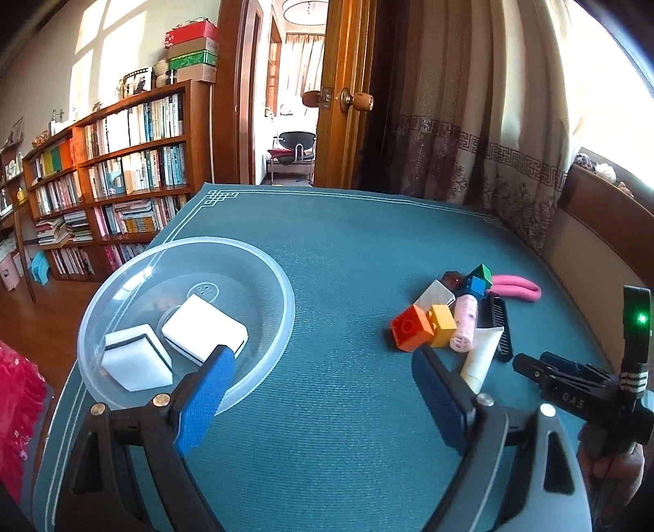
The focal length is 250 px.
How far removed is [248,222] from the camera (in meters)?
0.393

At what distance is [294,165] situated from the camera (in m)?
2.954

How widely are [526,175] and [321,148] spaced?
500 millimetres

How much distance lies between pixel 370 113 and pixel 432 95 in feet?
0.915

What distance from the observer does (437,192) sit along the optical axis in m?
0.658

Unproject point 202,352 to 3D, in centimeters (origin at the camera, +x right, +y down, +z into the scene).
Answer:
(-9.1, 5.6, 17.1)

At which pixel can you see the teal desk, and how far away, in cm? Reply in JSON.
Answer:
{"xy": [348, 254], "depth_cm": 34.1}

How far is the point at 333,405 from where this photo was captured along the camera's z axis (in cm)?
17.8

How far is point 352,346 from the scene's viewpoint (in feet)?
0.737

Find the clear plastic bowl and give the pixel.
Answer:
[262,262]

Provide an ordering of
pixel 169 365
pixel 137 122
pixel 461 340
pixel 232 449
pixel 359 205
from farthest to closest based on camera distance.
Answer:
pixel 137 122 → pixel 359 205 → pixel 461 340 → pixel 169 365 → pixel 232 449

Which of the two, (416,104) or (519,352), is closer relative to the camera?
(519,352)

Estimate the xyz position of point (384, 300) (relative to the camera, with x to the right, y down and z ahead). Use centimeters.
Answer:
(6.9, 2.3, 27.6)

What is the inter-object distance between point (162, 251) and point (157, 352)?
155 millimetres

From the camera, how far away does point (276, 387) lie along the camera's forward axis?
186mm

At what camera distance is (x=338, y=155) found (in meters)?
0.614

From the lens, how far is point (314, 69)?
3.203 meters

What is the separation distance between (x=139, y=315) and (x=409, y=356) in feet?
0.926

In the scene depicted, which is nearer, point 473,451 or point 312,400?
point 473,451
